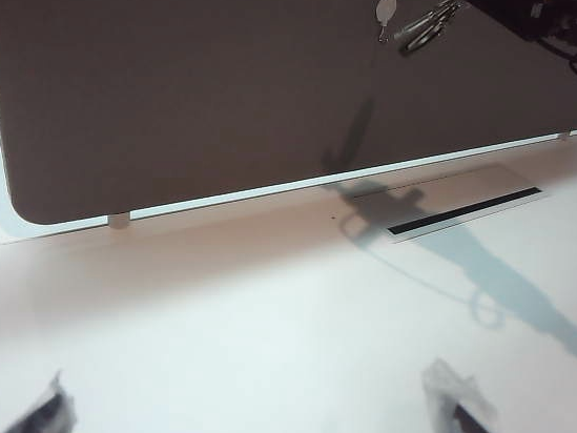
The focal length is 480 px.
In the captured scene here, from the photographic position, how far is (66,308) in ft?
1.428

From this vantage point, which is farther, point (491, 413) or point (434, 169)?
point (434, 169)

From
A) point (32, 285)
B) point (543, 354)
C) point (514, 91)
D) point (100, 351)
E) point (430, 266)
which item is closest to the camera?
point (100, 351)

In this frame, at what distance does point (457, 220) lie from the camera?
695 millimetres

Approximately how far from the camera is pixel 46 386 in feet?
1.219

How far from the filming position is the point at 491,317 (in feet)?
1.752

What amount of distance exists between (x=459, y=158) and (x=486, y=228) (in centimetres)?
23.2

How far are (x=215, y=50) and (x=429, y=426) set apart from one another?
39.8 cm

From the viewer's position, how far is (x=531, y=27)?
398 millimetres

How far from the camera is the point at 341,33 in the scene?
54.6 centimetres

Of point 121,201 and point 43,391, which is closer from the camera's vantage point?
point 43,391

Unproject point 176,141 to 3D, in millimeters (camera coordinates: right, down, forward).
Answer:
(-120, -80, 511)

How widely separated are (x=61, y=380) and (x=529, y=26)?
1.562 feet

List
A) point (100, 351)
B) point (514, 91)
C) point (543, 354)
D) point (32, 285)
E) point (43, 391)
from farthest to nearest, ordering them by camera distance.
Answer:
point (514, 91)
point (543, 354)
point (32, 285)
point (100, 351)
point (43, 391)

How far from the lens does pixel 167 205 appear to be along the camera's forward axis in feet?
1.935

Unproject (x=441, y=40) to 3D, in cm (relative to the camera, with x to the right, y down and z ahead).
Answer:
(20.6, -23.7, 64.3)

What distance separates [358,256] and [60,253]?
1.083ft

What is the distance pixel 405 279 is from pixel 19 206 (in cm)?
41.6

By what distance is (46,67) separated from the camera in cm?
40.1

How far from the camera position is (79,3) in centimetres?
38.5

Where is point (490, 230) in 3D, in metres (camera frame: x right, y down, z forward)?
(0.293, 0.021, 0.690)

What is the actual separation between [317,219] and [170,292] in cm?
23.1

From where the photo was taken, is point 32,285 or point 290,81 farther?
point 290,81
